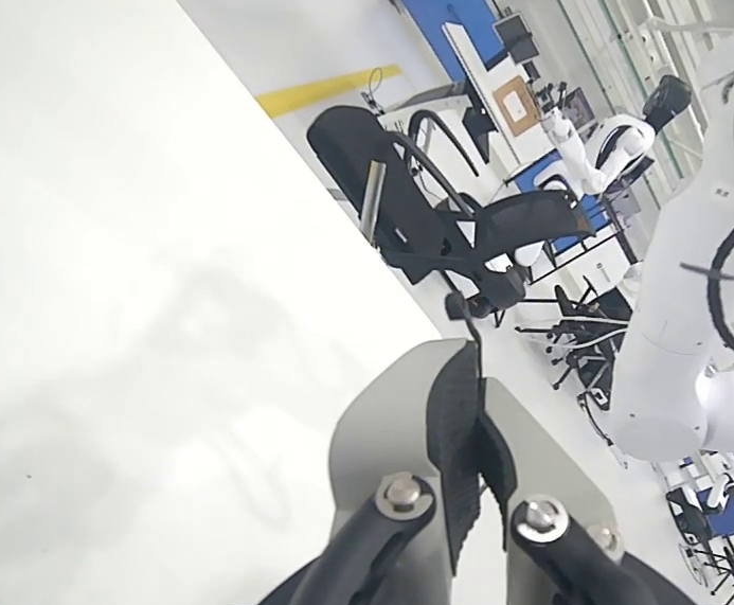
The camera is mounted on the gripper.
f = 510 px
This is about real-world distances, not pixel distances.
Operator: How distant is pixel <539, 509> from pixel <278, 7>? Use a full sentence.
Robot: As the crow flies, pixel <278, 7> to pixel <539, 509> is 332.9 cm.
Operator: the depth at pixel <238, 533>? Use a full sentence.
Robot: Measured from the camera, pixel <238, 533> is 31.7 cm away.
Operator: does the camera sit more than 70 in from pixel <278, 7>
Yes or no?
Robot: Yes
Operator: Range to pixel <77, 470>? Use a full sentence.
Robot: From the viewpoint of this photo, pixel <77, 470> is 27.5 cm away.
